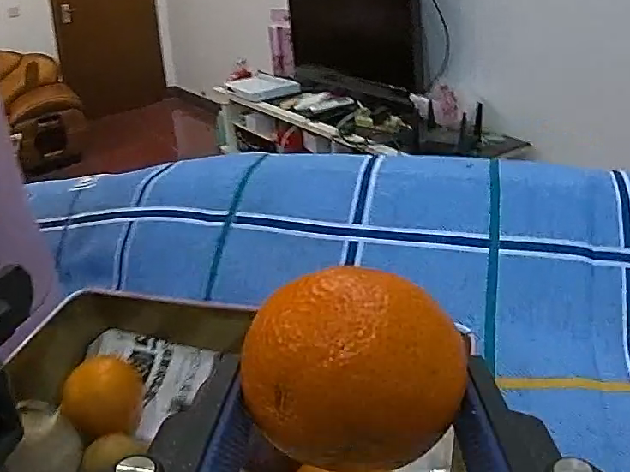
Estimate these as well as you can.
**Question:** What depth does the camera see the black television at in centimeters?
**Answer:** 178.7 cm

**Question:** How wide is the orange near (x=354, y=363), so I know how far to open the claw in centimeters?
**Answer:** 4.5 cm

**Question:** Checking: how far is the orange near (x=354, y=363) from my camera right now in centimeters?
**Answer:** 9.4 cm

